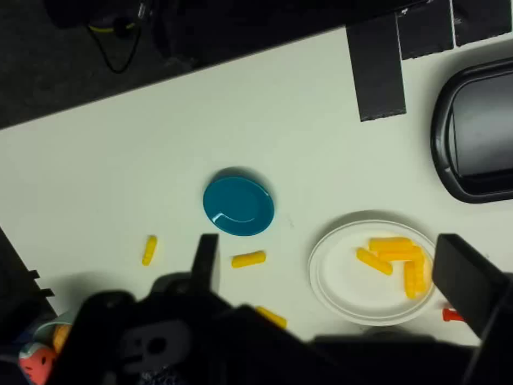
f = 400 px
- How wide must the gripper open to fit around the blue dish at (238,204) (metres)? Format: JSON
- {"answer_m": 0.100}
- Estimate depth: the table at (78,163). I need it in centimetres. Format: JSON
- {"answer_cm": 58.1}
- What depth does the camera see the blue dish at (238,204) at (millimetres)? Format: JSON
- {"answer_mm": 550}
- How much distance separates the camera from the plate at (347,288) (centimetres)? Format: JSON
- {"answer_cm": 58.1}
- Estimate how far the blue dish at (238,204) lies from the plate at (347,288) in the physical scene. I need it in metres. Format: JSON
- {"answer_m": 0.204}
